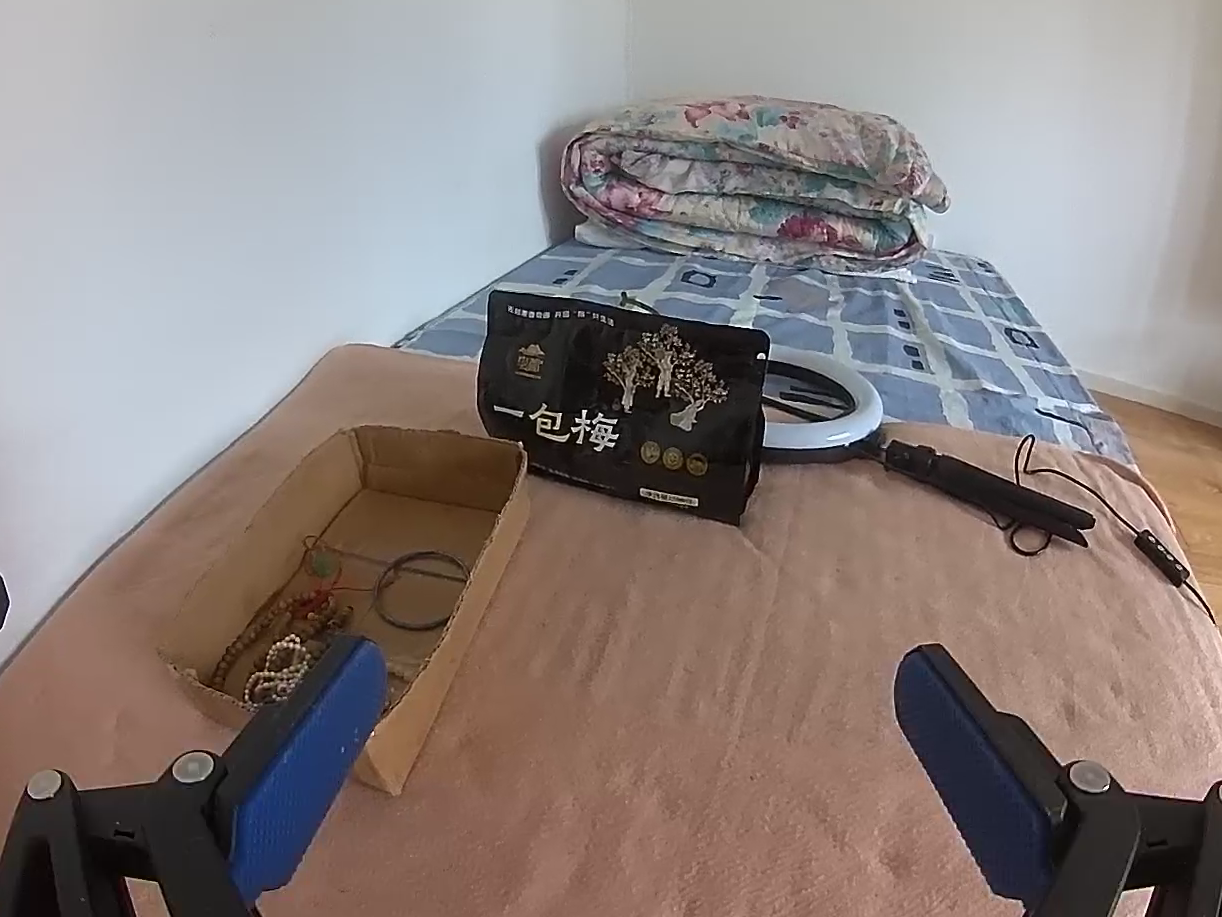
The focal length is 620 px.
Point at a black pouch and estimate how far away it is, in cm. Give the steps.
Position in the image: (627, 403)
Edges: (605, 491), (636, 312)
Apparent span = sqrt((636 - 605)**2 + (491 - 312)**2) = 182 px
Actual span ~ 14.3 cm
Depth = focal length * actual span / apparent span = 620 * 14.3 / 182 = 48.7 cm
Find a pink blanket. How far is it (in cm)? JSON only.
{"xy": [666, 832], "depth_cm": 26.7}
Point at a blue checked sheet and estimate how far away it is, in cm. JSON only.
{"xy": [949, 345], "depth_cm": 82.3}
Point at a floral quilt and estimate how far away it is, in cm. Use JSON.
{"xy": [782, 182], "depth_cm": 104.3}
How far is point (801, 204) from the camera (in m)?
1.07
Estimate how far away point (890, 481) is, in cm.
52.2
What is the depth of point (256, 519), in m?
0.37
